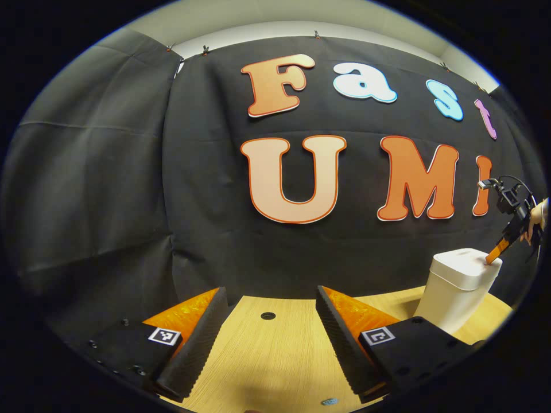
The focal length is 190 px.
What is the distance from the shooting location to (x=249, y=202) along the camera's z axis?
609 millimetres

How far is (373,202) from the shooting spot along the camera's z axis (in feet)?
1.67

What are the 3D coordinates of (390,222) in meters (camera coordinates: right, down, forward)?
(0.367, 0.054, 0.502)

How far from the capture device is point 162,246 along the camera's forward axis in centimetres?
64.1

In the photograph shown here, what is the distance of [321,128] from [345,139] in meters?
0.08

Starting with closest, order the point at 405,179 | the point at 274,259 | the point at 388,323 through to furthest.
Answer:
1. the point at 388,323
2. the point at 405,179
3. the point at 274,259

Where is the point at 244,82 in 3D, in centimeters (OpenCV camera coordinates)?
(-11.9, -56.1, 56.8)

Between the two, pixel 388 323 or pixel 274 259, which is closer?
pixel 388 323

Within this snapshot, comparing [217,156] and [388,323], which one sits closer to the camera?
[388,323]

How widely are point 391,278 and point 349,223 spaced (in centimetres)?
31.7

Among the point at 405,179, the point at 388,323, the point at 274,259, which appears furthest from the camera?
the point at 274,259

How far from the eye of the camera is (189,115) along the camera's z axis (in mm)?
590

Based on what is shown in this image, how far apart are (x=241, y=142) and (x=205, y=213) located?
315mm

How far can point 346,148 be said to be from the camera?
20.11 inches

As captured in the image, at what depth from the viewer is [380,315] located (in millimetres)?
80

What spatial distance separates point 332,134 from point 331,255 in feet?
1.45

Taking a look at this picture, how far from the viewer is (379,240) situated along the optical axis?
524 millimetres

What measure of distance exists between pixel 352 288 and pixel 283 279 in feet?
0.86

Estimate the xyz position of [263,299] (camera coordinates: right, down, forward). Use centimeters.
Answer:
(-4.8, 42.6, 65.1)

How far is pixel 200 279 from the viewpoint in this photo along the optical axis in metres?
0.69

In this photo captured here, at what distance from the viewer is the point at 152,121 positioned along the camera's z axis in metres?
0.56

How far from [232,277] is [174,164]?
549 mm
